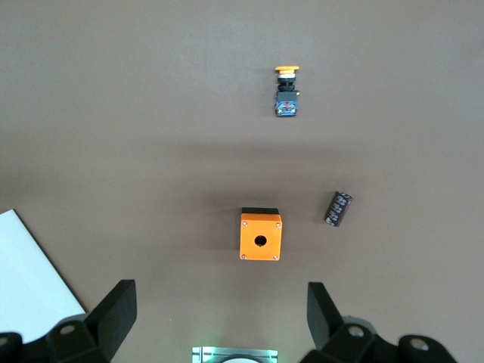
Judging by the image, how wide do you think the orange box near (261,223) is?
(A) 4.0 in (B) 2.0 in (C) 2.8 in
(C)
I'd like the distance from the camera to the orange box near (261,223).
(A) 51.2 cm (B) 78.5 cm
(A)
